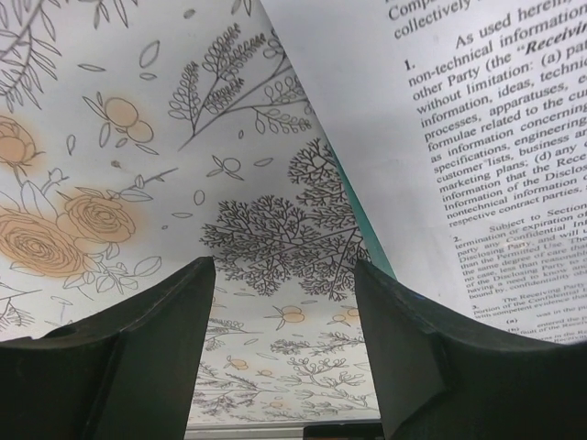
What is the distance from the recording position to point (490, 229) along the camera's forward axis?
12.9 centimetres

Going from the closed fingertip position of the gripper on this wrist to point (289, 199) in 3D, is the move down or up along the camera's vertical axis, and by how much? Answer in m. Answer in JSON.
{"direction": "up", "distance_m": 0.026}

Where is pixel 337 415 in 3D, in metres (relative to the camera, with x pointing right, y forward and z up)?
(0.039, 0.273, -0.147)

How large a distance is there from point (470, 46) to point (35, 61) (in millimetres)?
117

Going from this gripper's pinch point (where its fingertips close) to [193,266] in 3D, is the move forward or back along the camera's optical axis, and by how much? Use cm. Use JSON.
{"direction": "back", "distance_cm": 1.9}

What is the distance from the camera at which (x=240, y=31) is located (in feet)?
0.30

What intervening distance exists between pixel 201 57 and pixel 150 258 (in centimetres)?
9.3

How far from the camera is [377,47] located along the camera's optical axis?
90mm

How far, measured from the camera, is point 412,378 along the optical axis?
82mm

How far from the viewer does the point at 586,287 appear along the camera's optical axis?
147mm

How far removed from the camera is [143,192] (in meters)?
0.13

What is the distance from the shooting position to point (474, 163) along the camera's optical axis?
111 millimetres

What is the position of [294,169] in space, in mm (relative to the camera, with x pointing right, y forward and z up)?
(3, 118, 18)

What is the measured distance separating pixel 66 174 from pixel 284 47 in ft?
0.30

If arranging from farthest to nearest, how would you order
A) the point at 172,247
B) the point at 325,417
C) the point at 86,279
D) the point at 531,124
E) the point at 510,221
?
the point at 325,417
the point at 86,279
the point at 172,247
the point at 510,221
the point at 531,124

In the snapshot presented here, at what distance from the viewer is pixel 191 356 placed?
117mm

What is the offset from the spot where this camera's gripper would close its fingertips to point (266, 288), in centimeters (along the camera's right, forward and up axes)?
(-0.8, 1.6, -1.2)

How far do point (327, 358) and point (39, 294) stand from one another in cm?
16.0

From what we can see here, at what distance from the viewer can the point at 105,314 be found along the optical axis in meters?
0.09

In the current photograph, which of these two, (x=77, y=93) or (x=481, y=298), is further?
(x=481, y=298)

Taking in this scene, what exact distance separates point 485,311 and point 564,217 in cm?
5.9

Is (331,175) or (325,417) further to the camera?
(325,417)

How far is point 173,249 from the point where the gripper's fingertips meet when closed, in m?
0.05

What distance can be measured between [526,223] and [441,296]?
49 mm

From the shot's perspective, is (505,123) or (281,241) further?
(281,241)

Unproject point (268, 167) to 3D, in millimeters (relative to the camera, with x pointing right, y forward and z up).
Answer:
(-6, 119, 18)

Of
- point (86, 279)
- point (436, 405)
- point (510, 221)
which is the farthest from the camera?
point (86, 279)
